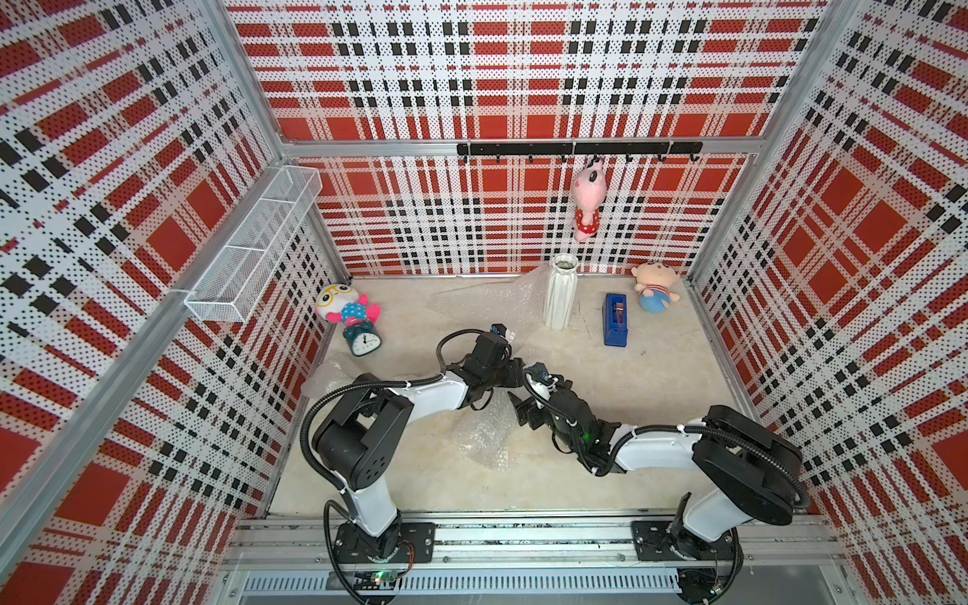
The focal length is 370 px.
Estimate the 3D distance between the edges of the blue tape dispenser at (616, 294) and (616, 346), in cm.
15.2
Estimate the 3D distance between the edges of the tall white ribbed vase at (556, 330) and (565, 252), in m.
0.239
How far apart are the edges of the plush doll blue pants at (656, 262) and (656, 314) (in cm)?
16.2
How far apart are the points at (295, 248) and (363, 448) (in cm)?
74.9
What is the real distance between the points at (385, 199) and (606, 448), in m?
0.865
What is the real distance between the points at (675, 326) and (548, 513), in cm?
64.9
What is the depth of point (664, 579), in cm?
71.4
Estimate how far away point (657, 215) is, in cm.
110.9
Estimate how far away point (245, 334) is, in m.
0.807
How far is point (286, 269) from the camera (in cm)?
96.5
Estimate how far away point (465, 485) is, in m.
0.829
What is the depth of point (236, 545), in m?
0.762
